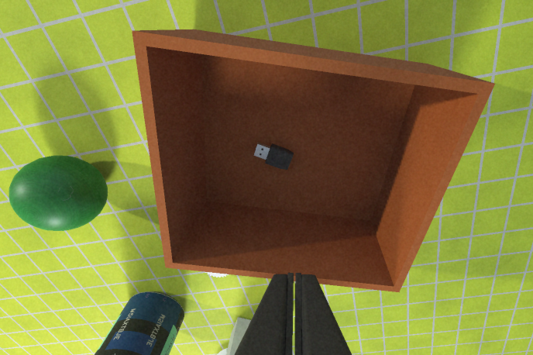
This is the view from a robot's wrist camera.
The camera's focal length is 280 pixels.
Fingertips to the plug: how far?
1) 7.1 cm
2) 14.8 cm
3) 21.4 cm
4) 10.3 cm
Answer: 2) 14.8 cm
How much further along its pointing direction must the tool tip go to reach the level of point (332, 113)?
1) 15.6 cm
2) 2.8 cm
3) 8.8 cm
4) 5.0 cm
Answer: 1) 15.6 cm
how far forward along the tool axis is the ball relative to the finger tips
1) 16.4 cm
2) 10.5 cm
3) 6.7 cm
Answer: 2) 10.5 cm
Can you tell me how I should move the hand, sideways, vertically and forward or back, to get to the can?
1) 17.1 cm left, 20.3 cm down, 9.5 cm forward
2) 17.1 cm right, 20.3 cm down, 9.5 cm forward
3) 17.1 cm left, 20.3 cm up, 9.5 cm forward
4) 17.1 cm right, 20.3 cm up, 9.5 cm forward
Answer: 1) 17.1 cm left, 20.3 cm down, 9.5 cm forward
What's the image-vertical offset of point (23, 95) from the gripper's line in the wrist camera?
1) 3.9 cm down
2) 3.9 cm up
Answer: 2) 3.9 cm up
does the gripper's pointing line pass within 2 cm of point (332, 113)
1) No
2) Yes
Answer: 1) No
